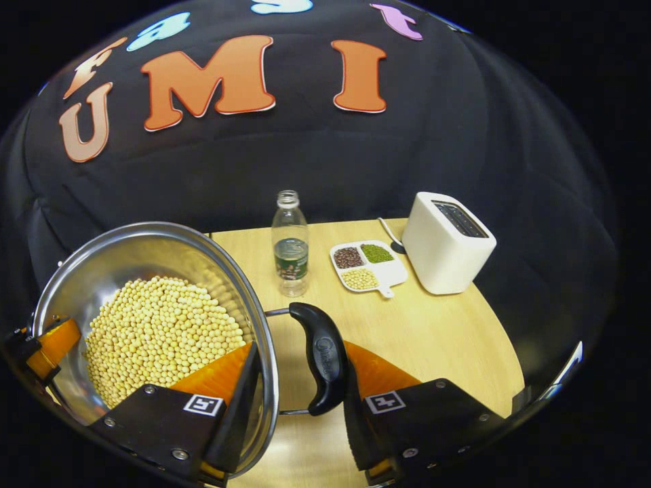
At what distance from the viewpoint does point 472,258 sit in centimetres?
33.6

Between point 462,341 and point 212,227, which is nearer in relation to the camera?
point 462,341

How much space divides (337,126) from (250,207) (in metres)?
0.342

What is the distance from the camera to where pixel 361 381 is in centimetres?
8.0

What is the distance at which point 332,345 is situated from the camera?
0.109 meters

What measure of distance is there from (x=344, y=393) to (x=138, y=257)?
8.60 inches

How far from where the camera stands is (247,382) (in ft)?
0.256

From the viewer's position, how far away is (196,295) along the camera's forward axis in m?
0.173

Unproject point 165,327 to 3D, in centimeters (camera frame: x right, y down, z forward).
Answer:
(-13.5, 8.0, 14.2)

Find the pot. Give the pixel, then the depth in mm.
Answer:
(140, 254), 159 mm

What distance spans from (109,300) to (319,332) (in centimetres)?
22.3

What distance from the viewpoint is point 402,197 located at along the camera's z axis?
700 mm

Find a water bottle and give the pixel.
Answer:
[289, 244]

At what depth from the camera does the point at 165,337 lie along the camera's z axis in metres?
0.135

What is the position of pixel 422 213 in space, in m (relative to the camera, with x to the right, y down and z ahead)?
(0.211, -0.077, 0.448)

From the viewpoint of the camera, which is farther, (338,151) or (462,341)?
(338,151)

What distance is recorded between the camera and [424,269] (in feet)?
1.411

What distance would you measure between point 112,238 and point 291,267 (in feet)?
0.823

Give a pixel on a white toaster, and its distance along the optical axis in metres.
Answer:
[447,242], 0.353 metres

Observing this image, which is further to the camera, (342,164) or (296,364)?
(342,164)

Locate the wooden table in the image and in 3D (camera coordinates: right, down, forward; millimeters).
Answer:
(432, 339), at (199, 179, 328)
